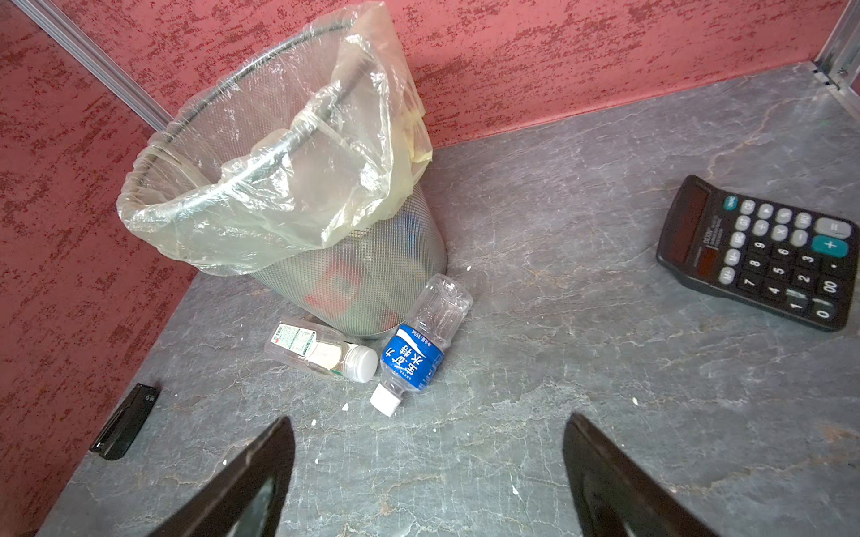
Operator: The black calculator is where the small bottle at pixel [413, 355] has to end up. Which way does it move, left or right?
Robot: Right.
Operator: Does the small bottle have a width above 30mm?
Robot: Yes.
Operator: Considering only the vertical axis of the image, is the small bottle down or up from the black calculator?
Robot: Down.
